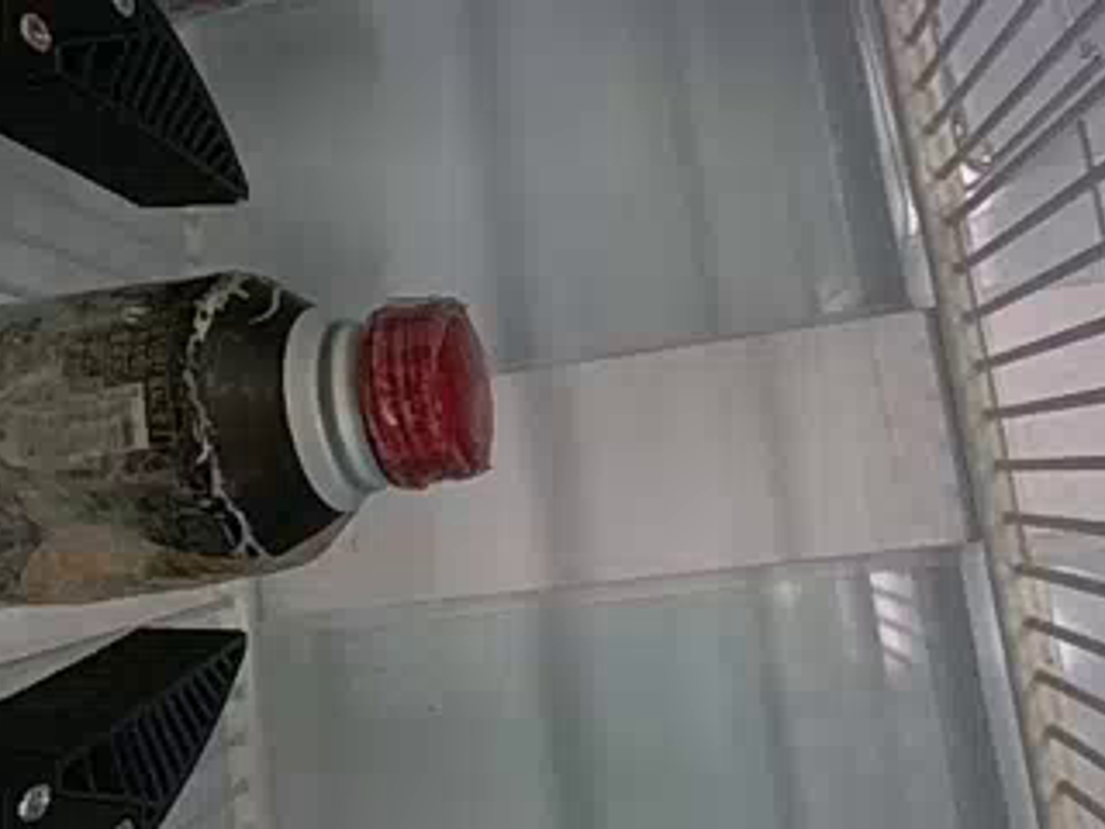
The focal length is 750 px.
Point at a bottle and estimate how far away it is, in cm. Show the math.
Position in the image: (108, 443)
Edge pixels: (163, 280), (206, 581)
Size in the image = sqrt((206 - 163)^2 + (581 - 280)^2) = 304 px
Physical size ≈ 6.1 cm
Distance from the camera = focal length * physical size / size in the image = 750 * 6.1 / 304 = 15.0 cm
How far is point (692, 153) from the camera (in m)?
0.299
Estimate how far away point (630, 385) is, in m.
0.280
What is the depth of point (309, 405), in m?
0.141
